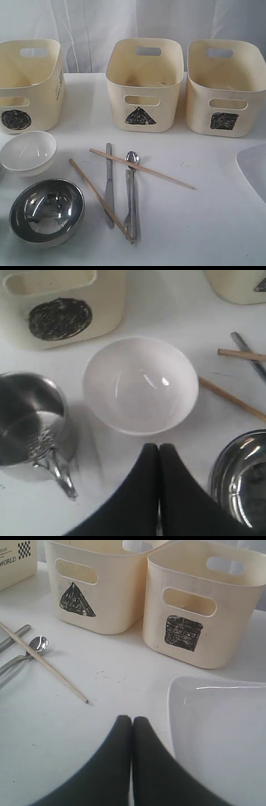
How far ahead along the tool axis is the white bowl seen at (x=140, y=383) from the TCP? 8.3 in
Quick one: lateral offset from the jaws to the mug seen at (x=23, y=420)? 5.4 in left
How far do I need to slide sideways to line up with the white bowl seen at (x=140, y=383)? 0.8 in left
